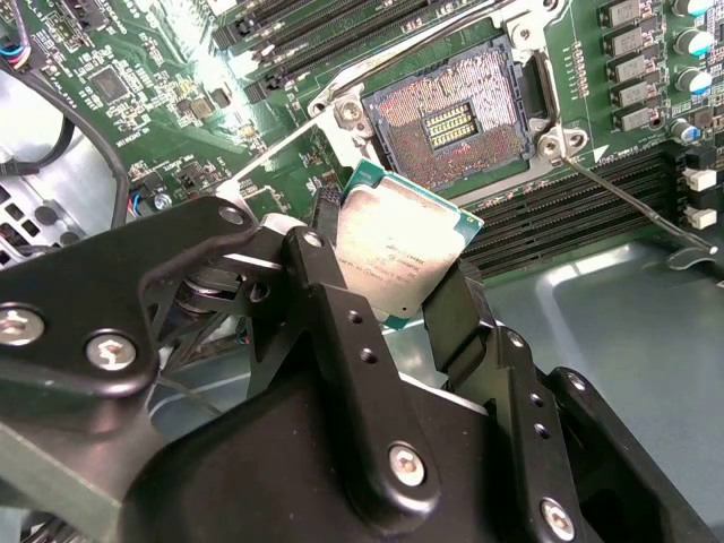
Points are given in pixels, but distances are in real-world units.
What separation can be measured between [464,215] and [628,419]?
9.7 cm

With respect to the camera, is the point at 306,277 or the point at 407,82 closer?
the point at 306,277

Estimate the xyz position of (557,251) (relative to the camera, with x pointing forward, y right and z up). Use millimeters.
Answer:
(223, 98, 8)

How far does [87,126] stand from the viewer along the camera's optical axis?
18.3 cm

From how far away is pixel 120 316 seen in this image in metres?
0.070

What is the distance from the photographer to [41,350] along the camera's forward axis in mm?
59

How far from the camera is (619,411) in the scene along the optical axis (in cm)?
16.4

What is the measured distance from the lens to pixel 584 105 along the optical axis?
18.1 cm

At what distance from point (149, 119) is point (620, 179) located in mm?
207

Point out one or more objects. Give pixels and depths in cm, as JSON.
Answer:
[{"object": "cpu", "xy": [397, 256], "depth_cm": 14.9}]

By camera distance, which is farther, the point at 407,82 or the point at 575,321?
the point at 575,321

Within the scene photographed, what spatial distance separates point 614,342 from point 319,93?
16.1 cm

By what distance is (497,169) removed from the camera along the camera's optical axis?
0.197m

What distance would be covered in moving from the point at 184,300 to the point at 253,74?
111 millimetres

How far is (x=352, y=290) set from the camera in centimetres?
15.4

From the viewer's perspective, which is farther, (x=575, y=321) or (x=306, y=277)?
(x=575, y=321)

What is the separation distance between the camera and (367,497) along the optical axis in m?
0.061

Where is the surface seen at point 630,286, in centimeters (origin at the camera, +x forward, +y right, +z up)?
(20.7, 12.6, -0.9)
